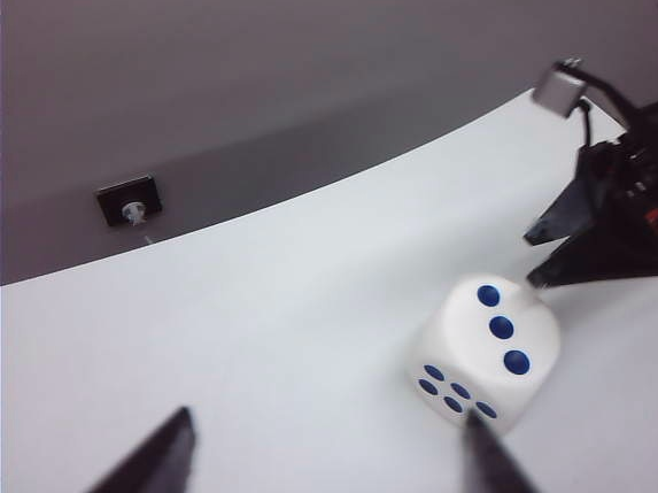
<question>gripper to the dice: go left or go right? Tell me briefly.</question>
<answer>Right, as far as I can tell.</answer>
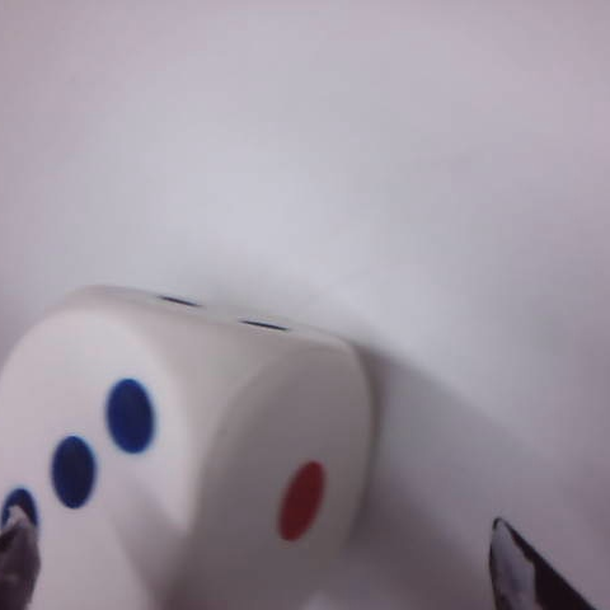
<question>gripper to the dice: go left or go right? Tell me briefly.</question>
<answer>Left, as far as I can tell.</answer>
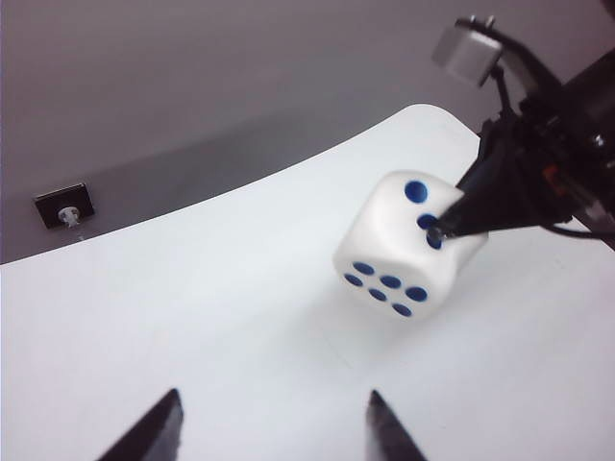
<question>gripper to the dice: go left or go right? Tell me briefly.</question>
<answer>Right, as far as I can tell.</answer>
